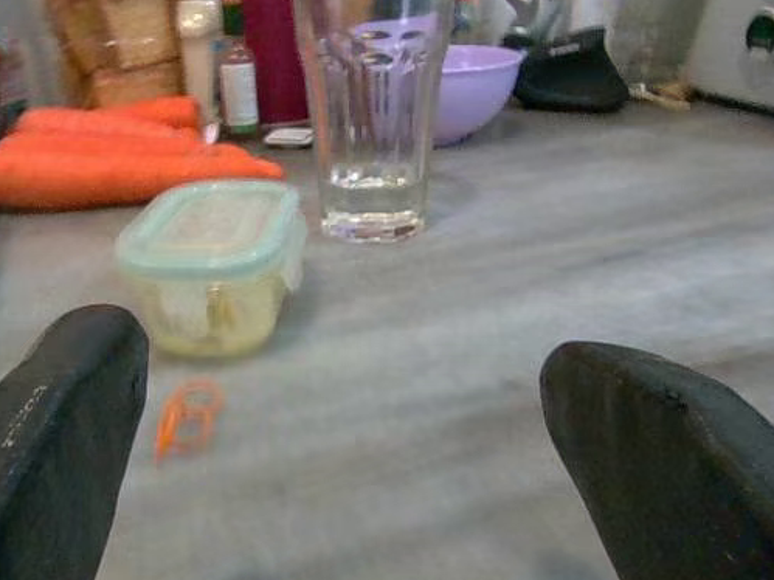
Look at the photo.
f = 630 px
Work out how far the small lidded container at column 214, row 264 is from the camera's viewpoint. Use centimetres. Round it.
22 centimetres
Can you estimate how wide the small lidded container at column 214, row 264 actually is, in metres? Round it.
0.07 metres
